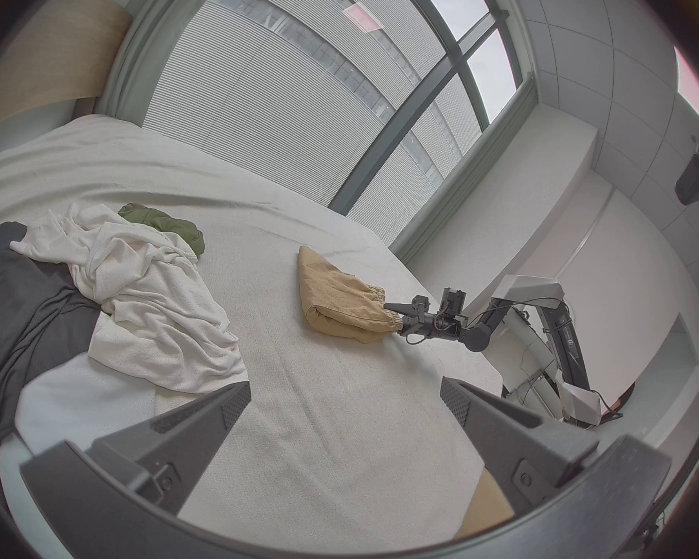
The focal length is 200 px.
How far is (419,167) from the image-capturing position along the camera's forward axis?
1.533 metres

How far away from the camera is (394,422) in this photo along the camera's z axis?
0.299 m

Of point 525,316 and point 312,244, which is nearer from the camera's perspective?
point 312,244

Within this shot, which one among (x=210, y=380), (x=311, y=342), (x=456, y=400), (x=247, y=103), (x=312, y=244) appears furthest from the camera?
(x=247, y=103)

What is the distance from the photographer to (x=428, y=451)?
0.913ft

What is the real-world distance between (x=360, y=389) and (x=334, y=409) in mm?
73

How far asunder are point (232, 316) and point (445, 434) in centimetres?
46.6

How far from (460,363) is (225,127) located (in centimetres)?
154.3

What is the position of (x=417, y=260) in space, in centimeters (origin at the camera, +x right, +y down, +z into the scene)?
(74.7, -21.5, 218.7)

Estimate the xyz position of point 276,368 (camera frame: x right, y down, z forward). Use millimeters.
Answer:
(-99, 123, 255)

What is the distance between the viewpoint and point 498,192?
1697 mm

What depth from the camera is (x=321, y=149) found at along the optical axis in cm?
118.7

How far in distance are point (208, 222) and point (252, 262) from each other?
144 mm

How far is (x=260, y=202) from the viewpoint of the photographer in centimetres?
65.7

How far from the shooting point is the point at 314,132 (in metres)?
1.090

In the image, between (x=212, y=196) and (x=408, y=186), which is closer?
(x=212, y=196)

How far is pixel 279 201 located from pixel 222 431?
2.832 ft

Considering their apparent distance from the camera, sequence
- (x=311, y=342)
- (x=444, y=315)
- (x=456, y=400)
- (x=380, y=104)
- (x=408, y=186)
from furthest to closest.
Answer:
(x=408, y=186) > (x=380, y=104) > (x=444, y=315) > (x=311, y=342) > (x=456, y=400)

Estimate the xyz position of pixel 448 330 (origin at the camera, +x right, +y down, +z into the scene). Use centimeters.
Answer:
(23.1, 11.7, 43.7)

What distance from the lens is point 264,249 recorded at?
44.7 cm

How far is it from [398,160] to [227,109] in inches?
47.20

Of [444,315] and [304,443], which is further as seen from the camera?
[444,315]

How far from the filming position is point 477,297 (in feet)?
5.937
